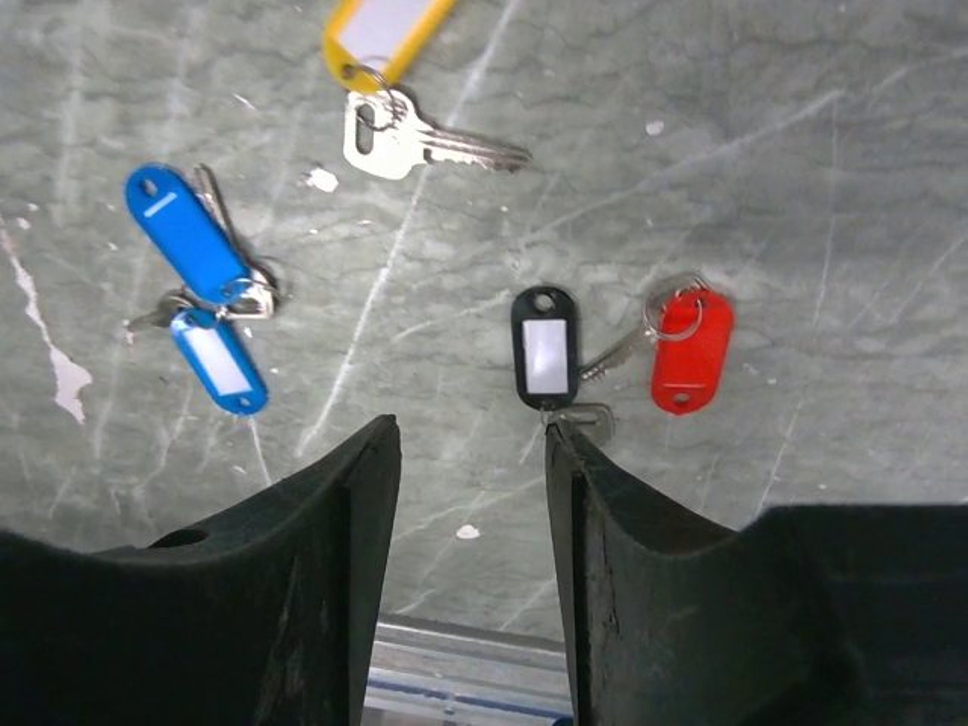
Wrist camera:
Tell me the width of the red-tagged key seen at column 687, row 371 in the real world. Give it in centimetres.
approximately 2.2 cm

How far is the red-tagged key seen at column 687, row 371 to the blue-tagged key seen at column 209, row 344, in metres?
approximately 0.170 m

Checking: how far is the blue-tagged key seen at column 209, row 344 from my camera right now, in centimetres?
approximately 21.6 cm

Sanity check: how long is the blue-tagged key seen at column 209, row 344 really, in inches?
approximately 1.8 in

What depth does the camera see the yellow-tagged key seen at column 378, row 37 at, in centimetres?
approximately 15.3 cm

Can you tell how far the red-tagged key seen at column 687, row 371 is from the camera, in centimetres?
approximately 19.9 cm

